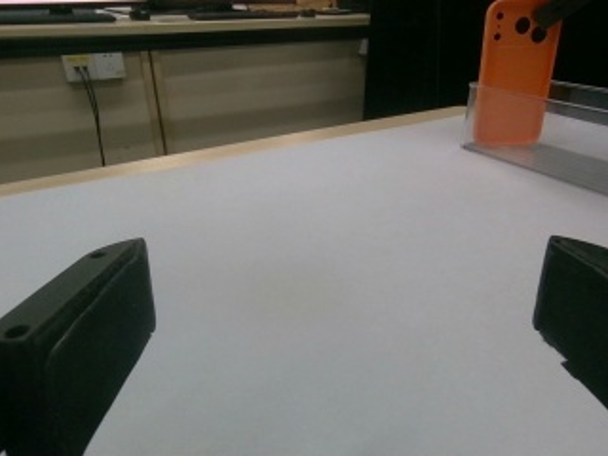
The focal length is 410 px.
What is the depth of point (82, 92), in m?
1.271
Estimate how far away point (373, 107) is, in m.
1.553
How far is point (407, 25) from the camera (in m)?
1.417
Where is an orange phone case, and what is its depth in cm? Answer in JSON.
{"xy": [519, 48], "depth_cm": 44.0}
